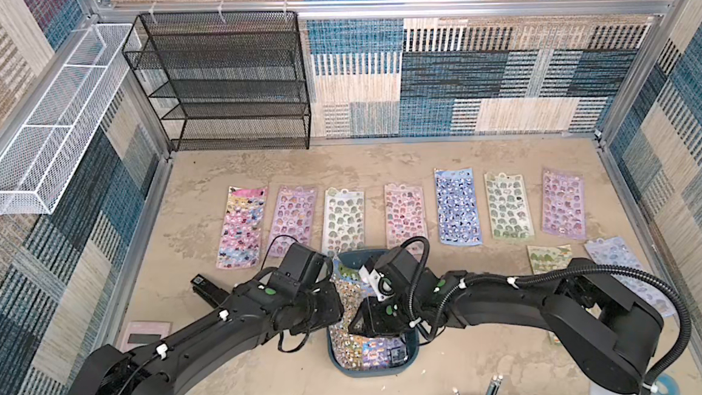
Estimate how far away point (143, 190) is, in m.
1.172
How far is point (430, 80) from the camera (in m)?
1.138
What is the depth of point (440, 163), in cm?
119.0
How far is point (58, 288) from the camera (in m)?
0.841
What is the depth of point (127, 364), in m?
0.460
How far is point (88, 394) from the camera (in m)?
0.432
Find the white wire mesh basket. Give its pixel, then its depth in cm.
(38, 164), 72.8 cm
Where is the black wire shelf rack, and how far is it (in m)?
(210, 80), 1.121 m
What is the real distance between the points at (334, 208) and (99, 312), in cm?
54.0
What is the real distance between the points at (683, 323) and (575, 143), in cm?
82.7
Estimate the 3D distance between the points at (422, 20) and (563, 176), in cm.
51.5
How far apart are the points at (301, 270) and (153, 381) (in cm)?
27.4
